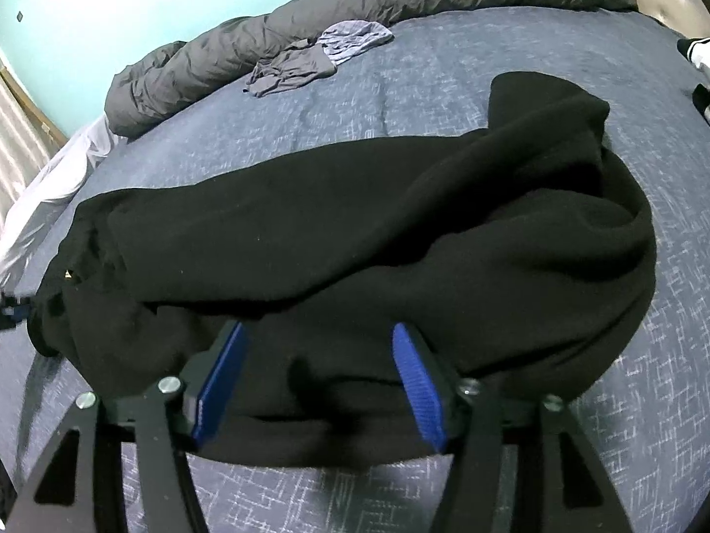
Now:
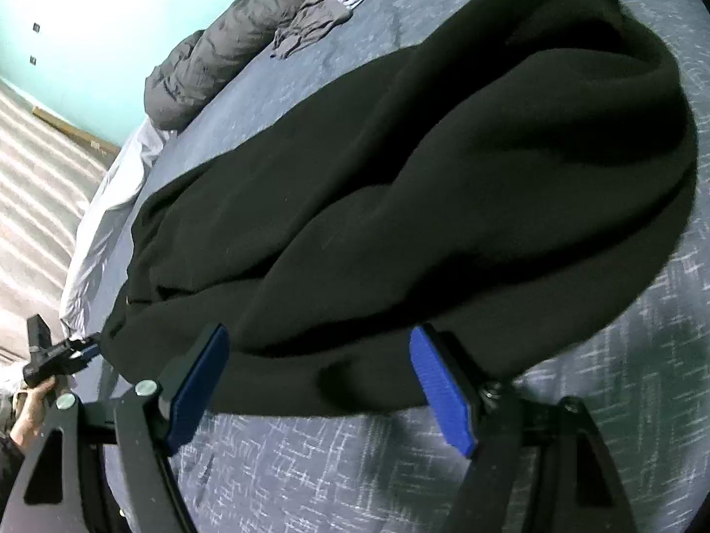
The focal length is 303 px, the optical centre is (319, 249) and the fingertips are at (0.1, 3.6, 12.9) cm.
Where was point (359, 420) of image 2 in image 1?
[320, 476]
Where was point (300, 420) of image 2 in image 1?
[256, 472]
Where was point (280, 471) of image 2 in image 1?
[237, 519]
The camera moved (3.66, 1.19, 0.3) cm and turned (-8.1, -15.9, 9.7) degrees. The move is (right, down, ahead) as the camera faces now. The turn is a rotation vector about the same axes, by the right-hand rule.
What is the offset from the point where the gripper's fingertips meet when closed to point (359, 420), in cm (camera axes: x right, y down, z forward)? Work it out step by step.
Match in image 1: (320, 476)
Lens distortion: noticeable, but triangulation still works here
Without the rotation = (320, 476) rotated by (8.1, 15.9, -9.7) degrees = (436, 415)
Parallax in x = 436 - 359 = 77 px
Pixels from centre = 436 - 319 = 117 px
Depth = (focal length * move right - pixels from centre * move ahead) / parallax = (303 * 3.66 - 117 * 0.3) / 77 = (1108.98 - 35.1) / 77 = 1073.88 / 77 = 13.9 cm
Right of the camera: about 2.1 cm
Down from the camera: about 8.9 cm
From the fingertips = (right, down, depth) - fingertips = (2.1, 8.9, 13.9) - (0.1, 3.6, 12.9) = (2.0, 5.3, 1.0) cm
Would closing now pinch that exact spot? no
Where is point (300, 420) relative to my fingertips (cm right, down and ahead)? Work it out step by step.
Match in image 1: (256, 472)
Lens distortion: noticeable, but triangulation still works here
Without the rotation = (256, 472) rotated by (8.1, 15.9, -9.7) degrees = (374, 411)
Parallax in x = 374 - 300 = 74 px
Pixels from centre = 374 - 319 = 55 px
Depth = (focal length * move right - pixels from centre * move ahead) / parallax = (303 * 3.66 - 55 * 0.3) / 74 = (1108.98 - 16.5) / 74 = 1092.48 / 74 = 14.8 cm
Right of the camera: about -1.0 cm
Down from the camera: about 9.4 cm
From the fingertips = (right, down, depth) - fingertips = (-1.0, 9.4, 14.8) - (0.1, 3.6, 12.9) = (-1.1, 5.8, 1.9) cm
Would closing now pinch that exact spot? no
